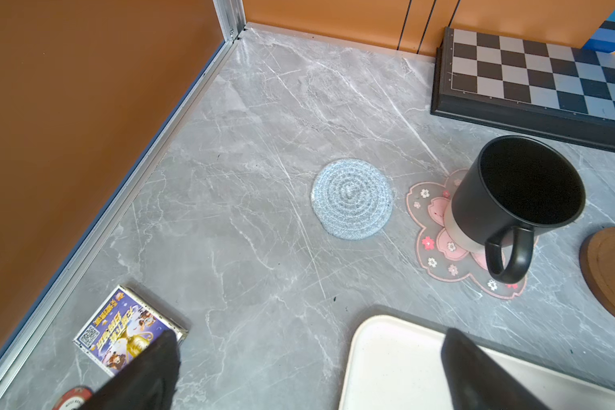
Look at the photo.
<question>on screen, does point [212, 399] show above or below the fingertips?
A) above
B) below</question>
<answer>B)</answer>
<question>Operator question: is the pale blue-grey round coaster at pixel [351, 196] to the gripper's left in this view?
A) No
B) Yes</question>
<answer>A)</answer>
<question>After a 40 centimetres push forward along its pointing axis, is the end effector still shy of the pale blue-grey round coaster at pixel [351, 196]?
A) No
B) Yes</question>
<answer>A)</answer>
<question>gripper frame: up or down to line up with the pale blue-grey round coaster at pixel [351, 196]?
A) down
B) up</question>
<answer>A)</answer>
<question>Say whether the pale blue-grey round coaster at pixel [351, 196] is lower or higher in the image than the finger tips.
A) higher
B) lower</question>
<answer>A)</answer>
